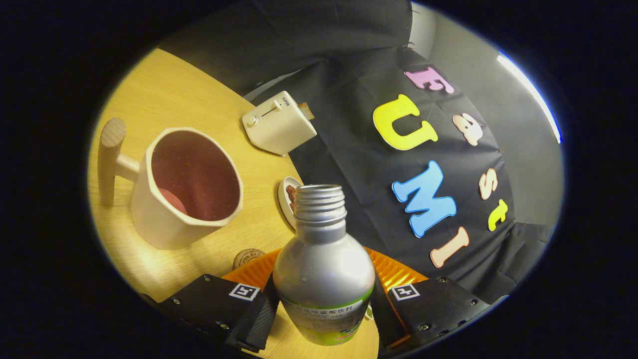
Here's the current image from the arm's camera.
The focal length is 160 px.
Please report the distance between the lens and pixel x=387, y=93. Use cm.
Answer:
roughly 72.2cm
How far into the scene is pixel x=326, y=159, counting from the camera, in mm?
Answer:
roughly 745mm
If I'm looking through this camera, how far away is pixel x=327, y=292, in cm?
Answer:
roughly 7.0cm
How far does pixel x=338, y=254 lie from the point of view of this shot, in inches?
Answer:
roughly 3.2in
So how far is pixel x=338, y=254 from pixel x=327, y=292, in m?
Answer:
roughly 0.026m
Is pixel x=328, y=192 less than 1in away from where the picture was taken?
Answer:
no
